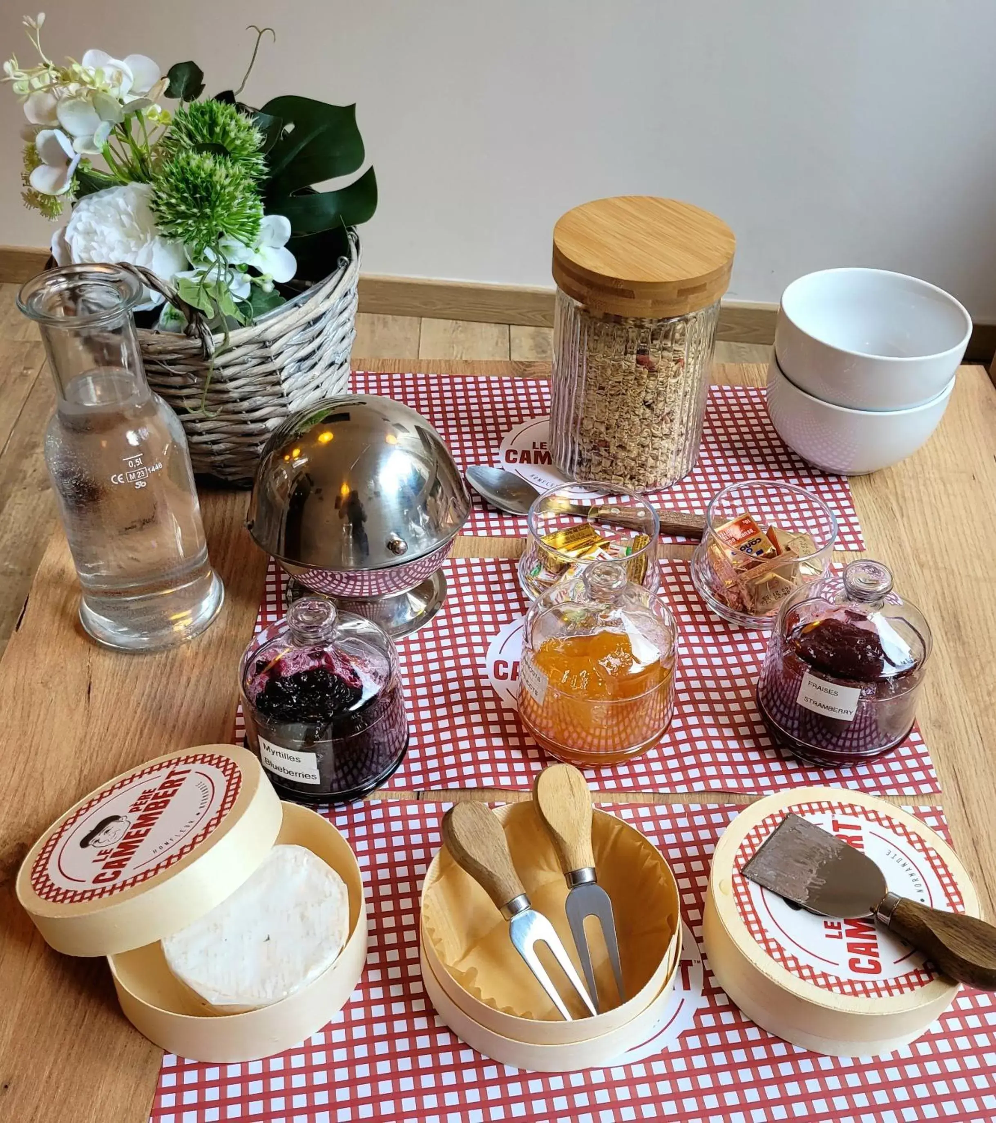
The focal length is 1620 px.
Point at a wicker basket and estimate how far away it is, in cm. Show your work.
Pixel: (253, 370)
Edges: (181, 419), (356, 300)
Span in pixels = √((356 − 181)² + (419 − 300)²) = 212 px
Physical span ≈ 13.2 cm
Depth = focal length × physical span ÷ span in pixels = 1620 × 13.2 ÷ 212 = 100.9 cm
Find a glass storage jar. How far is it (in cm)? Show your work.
Pixel: (635, 337)
Edges: (619, 485), (648, 198)
Span in pixels = √((648 − 619)² + (485 − 198)²) = 288 px
Physical span ≈ 18.6 cm
Depth = focal length × physical span ÷ span in pixels = 1620 × 18.6 ÷ 288 = 104.6 cm
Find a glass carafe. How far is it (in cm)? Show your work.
Pixel: (119, 467)
Edges: (72, 265), (163, 646)
Span in pixels = √((163 − 72)² + (646 − 265)²) = 392 px
Physical span ≈ 22.1 cm
Depth = focal length × physical span ÷ span in pixels = 1620 × 22.1 ÷ 392 = 91.3 cm
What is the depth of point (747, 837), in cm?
83.2
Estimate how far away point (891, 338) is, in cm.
114.8
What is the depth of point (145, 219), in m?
0.957
